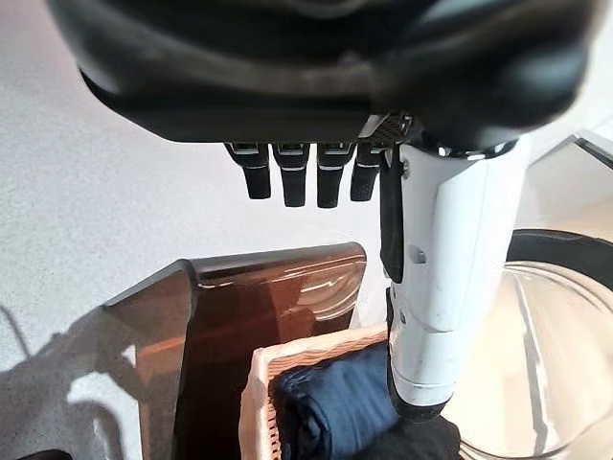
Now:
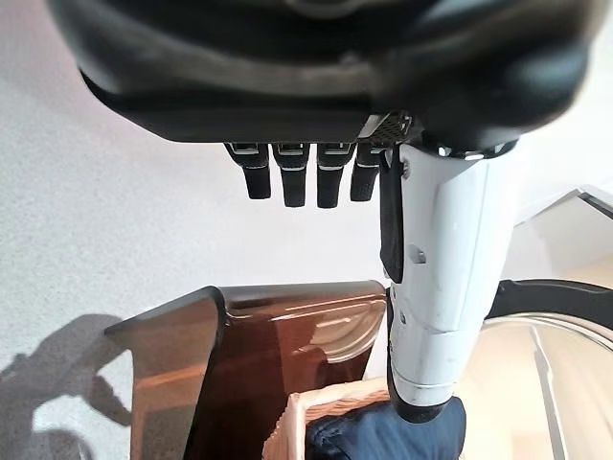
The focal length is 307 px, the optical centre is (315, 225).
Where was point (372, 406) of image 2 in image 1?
[343, 356]
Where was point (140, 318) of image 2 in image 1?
[130, 291]
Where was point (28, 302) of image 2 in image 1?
[24, 285]
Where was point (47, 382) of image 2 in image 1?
[53, 356]
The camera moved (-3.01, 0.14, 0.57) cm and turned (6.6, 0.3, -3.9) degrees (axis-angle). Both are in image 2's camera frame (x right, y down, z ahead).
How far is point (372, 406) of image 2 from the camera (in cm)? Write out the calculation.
Same point in image 1: (343, 356)
Lens distortion: small
Corrected for the turn = (343, 356) rotated by (-6.6, -0.3, 3.9) degrees = (332, 402)
Shift in x = 332 - 372 = -40 px
Pixels from centre = 332 - 315 = 17 px
Depth = (focal length × move right - pixels from centre × move ahead) / shift = (307 × (-3.01) - 17 × 0.57) / (-40) = (-924.07 - 9.69) / (-40) = -933.76 / (-40) = 23.3 cm
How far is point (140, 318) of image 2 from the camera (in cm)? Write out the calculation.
Same point in image 1: (130, 291)
Lens distortion: small
Corrected for the turn = (130, 291) rotated by (-6.6, -0.3, 3.9) degrees = (117, 316)
Shift in x = 117 - 140 = -23 px
Pixels from centre = 117 - 315 = -198 px
Depth = (focal length × move right - pixels from centre × move ahead) / shift = (307 × (-3.01) - (-198) × 0.57) / (-23) = (-924.07 - (-112.86)) / (-23) = -811.21 / (-23) = 35.3 cm
